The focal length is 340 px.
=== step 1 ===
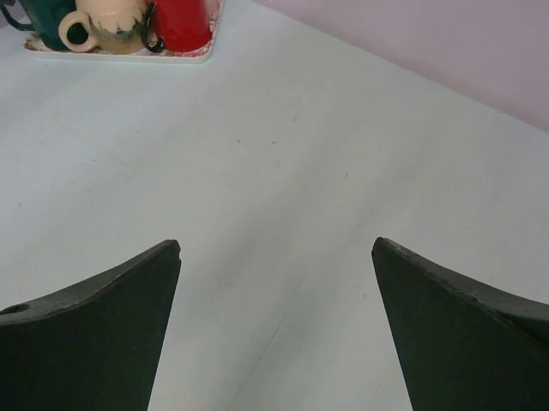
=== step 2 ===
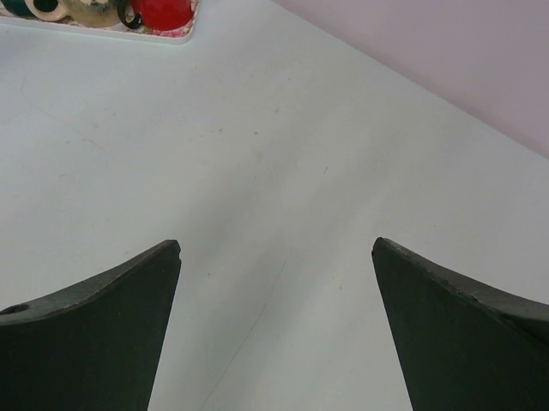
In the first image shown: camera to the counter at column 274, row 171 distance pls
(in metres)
approx. 0.418 m
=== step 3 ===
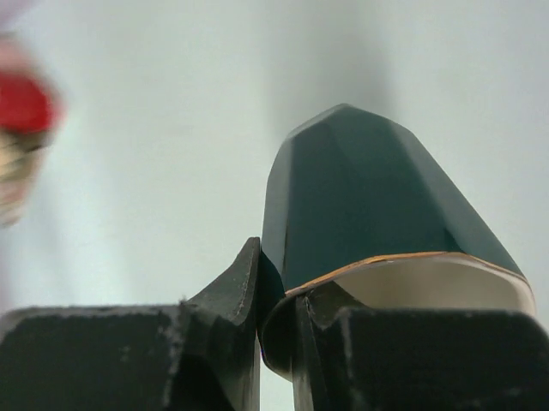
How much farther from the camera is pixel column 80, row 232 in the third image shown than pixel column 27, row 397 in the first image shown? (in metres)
0.484 m
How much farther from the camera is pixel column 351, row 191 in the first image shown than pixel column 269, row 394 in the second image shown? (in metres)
0.095 m
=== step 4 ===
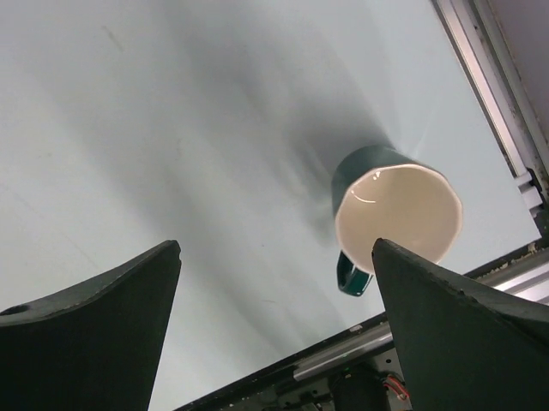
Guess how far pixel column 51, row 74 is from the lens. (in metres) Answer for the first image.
approx. 0.505 m
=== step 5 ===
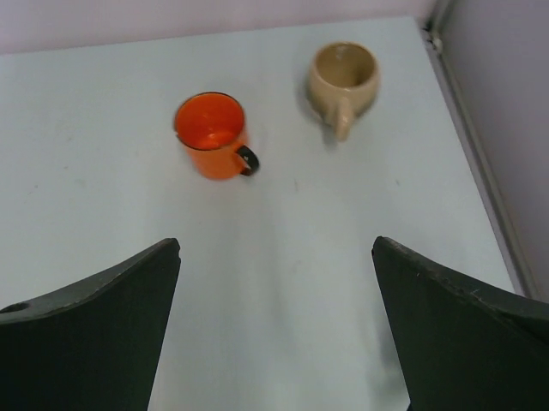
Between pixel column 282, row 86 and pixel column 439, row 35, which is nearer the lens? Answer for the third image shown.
pixel column 439, row 35
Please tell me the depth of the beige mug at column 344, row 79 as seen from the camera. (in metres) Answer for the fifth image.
approx. 0.483 m
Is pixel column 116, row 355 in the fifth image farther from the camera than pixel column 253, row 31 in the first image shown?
no
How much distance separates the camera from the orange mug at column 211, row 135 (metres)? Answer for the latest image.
approx. 0.478 m
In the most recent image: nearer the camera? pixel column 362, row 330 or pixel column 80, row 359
pixel column 80, row 359
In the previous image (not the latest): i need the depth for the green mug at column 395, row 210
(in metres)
approx. 0.288 m
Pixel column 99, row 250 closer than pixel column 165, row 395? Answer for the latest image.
no
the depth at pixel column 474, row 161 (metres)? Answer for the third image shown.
approx. 0.288 m
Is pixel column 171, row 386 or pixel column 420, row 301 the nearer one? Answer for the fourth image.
pixel column 420, row 301
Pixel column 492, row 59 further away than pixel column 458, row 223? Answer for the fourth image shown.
yes
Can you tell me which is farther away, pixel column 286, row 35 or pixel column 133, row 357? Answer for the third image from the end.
pixel column 286, row 35
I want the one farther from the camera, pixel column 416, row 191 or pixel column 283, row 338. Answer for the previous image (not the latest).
pixel column 283, row 338
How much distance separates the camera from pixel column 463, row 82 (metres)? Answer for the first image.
approx. 0.492 m
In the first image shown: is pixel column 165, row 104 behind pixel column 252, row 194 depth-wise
yes
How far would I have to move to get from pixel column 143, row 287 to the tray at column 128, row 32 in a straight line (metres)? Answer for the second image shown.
approx. 0.507 m
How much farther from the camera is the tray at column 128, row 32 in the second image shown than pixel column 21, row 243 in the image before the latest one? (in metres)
0.111 m
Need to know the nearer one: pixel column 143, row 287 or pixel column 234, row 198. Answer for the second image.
pixel column 143, row 287
